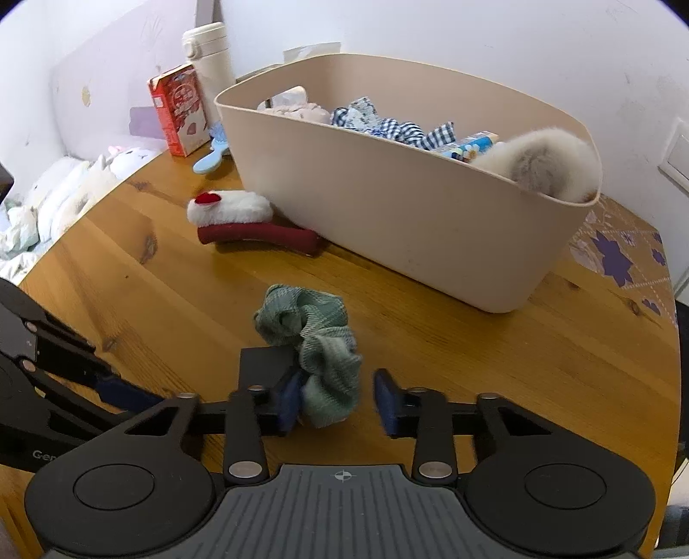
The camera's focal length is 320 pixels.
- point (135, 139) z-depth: 66.8 cm
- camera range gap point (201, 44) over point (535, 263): 11.9 cm
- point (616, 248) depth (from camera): 27.0 cm
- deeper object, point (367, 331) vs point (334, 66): Point (334, 66)
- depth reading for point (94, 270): 26.3 cm
